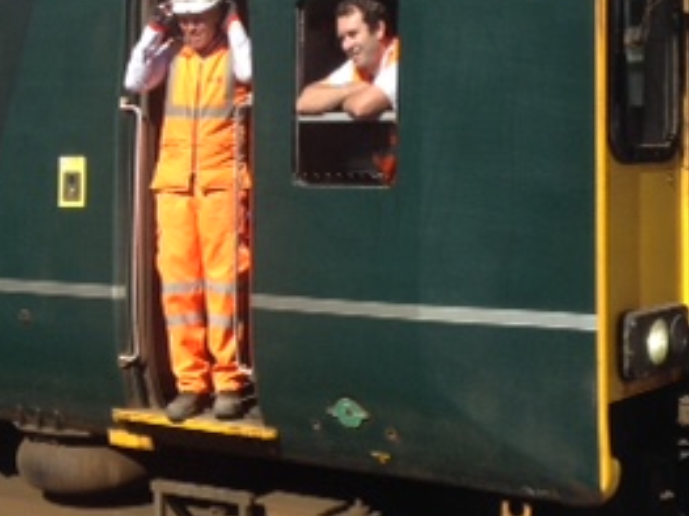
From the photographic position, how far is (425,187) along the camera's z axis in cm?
514

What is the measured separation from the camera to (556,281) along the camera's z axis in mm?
4908

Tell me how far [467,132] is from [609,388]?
87cm

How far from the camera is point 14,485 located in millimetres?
6672

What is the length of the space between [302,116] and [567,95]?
949 mm

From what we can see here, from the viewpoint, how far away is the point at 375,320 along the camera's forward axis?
5.24m

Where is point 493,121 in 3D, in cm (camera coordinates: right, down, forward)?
(45, -41, 501)

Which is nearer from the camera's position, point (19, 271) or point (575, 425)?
point (575, 425)

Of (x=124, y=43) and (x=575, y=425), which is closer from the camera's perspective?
(x=575, y=425)

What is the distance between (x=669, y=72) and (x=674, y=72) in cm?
3

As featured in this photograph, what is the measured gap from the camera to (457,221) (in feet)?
16.7

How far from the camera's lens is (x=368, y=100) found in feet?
17.3

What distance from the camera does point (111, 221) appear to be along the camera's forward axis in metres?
5.88

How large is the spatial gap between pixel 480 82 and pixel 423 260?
0.58m

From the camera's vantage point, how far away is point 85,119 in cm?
593

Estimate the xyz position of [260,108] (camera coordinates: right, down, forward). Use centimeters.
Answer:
(-28, -50, 550)

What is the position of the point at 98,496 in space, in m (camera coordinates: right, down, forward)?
(-0.93, 0.90, 6.32)

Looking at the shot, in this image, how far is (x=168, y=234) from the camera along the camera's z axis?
5.75m

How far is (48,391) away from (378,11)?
1955 mm

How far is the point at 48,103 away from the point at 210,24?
78 centimetres

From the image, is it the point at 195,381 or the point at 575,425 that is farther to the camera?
the point at 195,381
